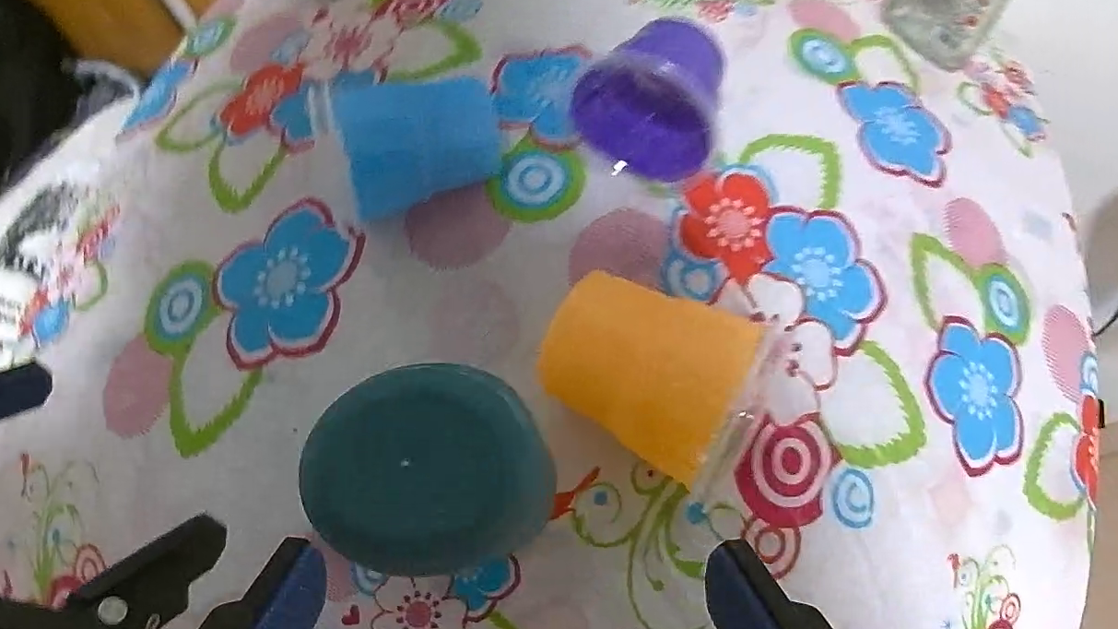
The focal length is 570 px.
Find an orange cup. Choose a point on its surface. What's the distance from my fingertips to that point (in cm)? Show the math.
Where the fingertips would meet: pixel (519, 551), depth ≈ 12.9 cm
Orange cup: pixel (664, 370), depth ≈ 18.5 cm
Ahead = object depth - fingertip depth = 18.5 - 12.9 = 5.6 cm
Right of the fingertips ≈ 4.9 cm
Down from the fingertips ≈ -4.5 cm
Distance = √(ahead² + right² + down²) = √(5.6² + 4.9² + (-4.5)²) = 8.7 cm
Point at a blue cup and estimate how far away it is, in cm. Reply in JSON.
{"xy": [418, 141], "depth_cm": 22.9}
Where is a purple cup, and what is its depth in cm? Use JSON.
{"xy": [644, 103], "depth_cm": 26.9}
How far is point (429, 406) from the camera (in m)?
0.135
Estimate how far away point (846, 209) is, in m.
0.261
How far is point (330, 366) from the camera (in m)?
0.262
